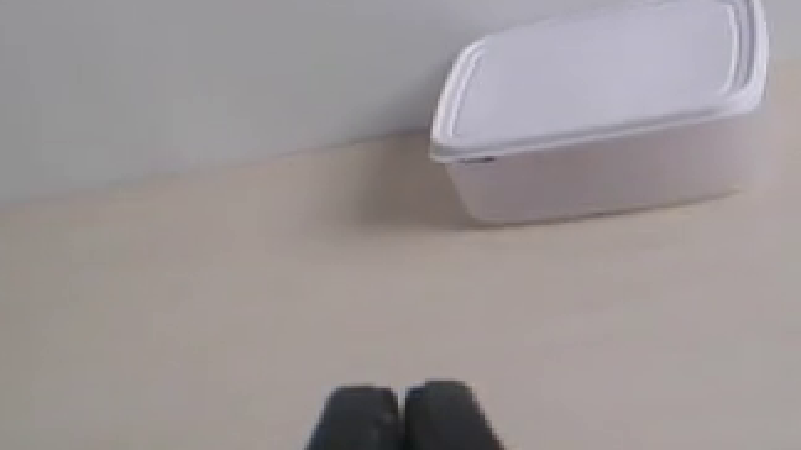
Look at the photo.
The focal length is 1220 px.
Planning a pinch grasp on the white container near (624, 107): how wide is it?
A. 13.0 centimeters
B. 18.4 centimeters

B

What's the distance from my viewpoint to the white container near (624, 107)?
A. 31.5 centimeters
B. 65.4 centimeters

B

